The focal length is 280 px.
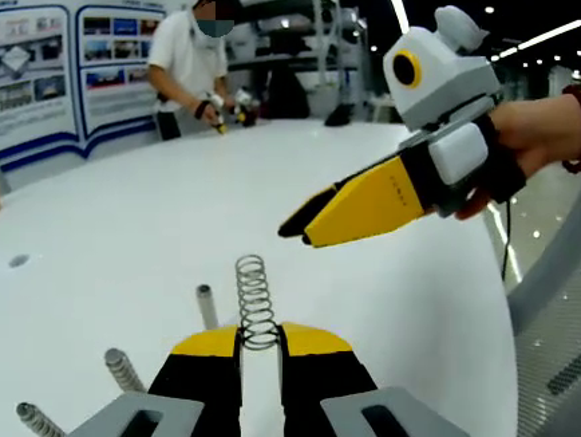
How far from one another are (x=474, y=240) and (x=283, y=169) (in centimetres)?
46.9

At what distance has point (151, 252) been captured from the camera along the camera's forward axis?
343 millimetres

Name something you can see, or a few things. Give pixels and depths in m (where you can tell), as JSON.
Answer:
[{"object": "bare pin", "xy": [206, 307], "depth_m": 0.198}, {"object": "spring", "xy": [255, 299]}]

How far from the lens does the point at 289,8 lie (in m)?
2.129

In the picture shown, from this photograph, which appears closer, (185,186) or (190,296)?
(190,296)

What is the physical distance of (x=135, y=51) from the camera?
188.4cm

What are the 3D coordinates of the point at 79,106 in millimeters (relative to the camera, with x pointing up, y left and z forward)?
(830, 1586, 1592)

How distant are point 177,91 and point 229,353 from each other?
132.1 cm

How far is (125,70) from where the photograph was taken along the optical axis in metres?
1.855

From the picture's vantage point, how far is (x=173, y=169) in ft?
2.365

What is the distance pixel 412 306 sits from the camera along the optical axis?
251 millimetres

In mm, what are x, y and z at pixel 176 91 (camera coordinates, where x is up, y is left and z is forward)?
(582, 519, 1136)

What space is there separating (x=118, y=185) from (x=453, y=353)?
2.395ft

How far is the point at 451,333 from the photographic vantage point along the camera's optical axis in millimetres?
212

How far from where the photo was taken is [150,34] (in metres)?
1.948

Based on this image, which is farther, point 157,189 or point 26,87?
point 26,87

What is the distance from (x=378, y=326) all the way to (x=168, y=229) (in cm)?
32.4

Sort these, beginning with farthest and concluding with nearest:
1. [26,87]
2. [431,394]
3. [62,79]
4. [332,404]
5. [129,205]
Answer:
[62,79] → [26,87] → [129,205] → [431,394] → [332,404]
